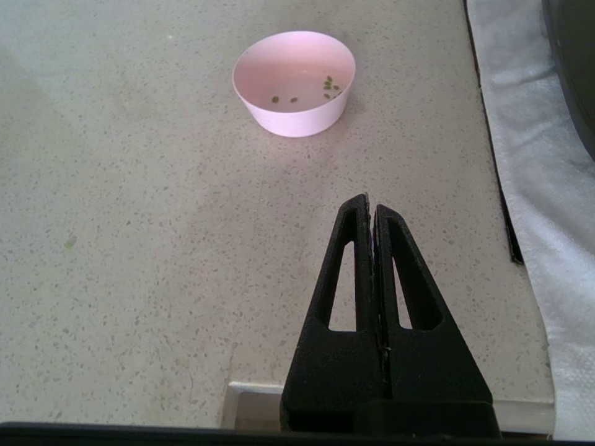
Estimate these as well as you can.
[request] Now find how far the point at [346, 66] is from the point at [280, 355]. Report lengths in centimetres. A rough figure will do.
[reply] It comes to 29 cm.
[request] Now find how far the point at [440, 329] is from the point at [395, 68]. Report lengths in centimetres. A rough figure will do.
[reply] It comes to 44 cm.
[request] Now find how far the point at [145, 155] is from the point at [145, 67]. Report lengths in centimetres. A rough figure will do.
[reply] It comes to 15 cm.
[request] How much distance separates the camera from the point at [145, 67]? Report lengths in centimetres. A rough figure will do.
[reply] 51 cm or so.
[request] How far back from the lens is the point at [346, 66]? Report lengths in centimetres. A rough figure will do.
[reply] Close to 42 cm.
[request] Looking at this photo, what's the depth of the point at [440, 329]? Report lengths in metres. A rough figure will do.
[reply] Close to 0.08 m.
